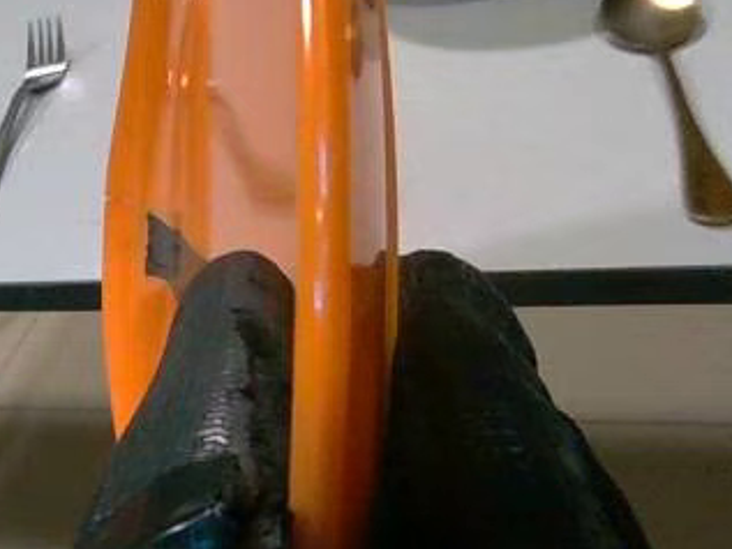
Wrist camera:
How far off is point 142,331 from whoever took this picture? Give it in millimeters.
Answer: 213
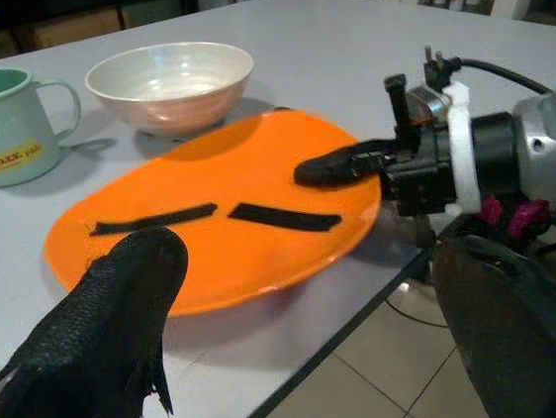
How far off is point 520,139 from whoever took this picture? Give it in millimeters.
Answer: 208
